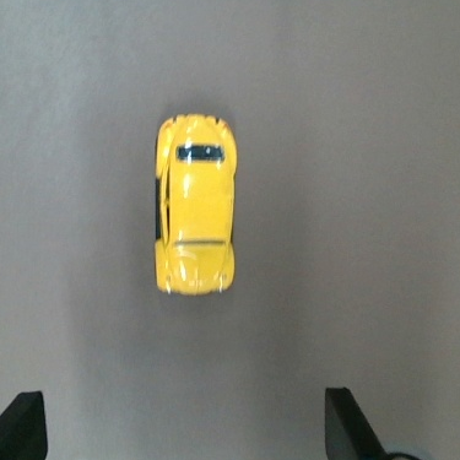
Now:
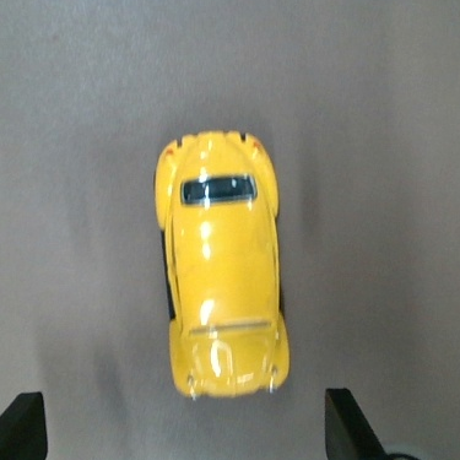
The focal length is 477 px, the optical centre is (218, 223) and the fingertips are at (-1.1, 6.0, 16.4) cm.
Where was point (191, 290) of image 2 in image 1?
[176, 218]
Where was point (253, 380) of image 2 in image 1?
[209, 284]
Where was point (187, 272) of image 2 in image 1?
[174, 206]
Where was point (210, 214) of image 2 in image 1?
[191, 169]
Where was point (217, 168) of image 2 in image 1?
[198, 139]
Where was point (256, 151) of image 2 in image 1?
[225, 130]
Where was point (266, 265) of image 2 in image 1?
[225, 207]
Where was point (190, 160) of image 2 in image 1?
[182, 132]
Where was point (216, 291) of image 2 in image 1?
[191, 221]
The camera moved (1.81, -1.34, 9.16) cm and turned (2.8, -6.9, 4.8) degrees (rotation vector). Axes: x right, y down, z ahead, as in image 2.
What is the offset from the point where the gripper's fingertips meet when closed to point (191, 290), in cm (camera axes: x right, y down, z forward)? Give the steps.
Match in image 1: (176, 218)
Lens distortion: small
With the camera's turn undone = (176, 218) rotated by (-2.8, 6.9, -4.8) degrees = (234, 242)
Disparity in y = 242 - 290 = -48 px
Pixels from centre = 242 - 223 = 19 px
Depth = (focal length * move down - pixels from centre * move ahead) / disparity = (477 * (-1.34) - 19 * 9.16) / (-48) = (-639.18 - 174.04) / (-48) = -813.22 / (-48) = 16.9 cm
Right of the camera = (x - centre x) * depth / focal length = (191 - 218) * 16.9 / 477 = -1.0 cm
Down from the camera = (y - centre y) * depth / focal length = (290 - 223) * 16.9 / 477 = 2.4 cm
Offset = (right, down, depth) - fingertips = (-1.0, 2.4, 16.9) - (-1.1, 6.0, 16.4) = (0.1, -3.6, 0.5) cm
Between the fingers? no
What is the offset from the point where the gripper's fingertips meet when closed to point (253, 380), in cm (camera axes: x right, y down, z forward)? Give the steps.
Match in image 1: (209, 284)
Lens distortion: small
With the camera's turn undone = (209, 284) rotated by (-2.8, 6.9, -4.8) degrees = (273, 306)
Disparity in y = 306 - 380 = -74 px
Pixels from centre = 306 - 223 = 83 px
Depth = (focal length * move down - pixels from centre * move ahead) / disparity = (477 * (-1.34) - 83 * 9.16) / (-74) = (-639.18 - 760.28) / (-74) = -1399.46 / (-74) = 18.9 cm
Right of the camera = (x - centre x) * depth / focal length = (253 - 218) * 18.9 / 477 = 1.4 cm
Down from the camera = (y - centre y) * depth / focal length = (380 - 223) * 18.9 / 477 = 6.2 cm
Offset = (right, down, depth) - fingertips = (1.4, 6.2, 18.9) - (-1.1, 6.0, 16.4) = (2.5, 0.2, 2.5) cm
Between the fingers? no
